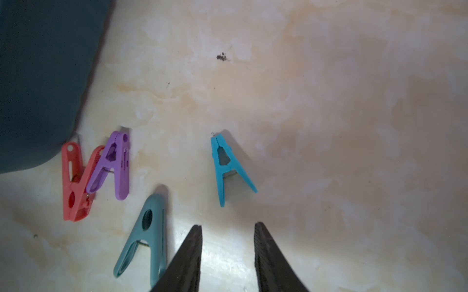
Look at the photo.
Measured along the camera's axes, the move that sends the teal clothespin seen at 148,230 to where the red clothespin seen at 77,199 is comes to 0.058 m left, 0.019 m up and 0.007 m forward.
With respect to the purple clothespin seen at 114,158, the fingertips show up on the right side of the frame.
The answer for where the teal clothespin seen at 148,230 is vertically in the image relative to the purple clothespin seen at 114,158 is down.
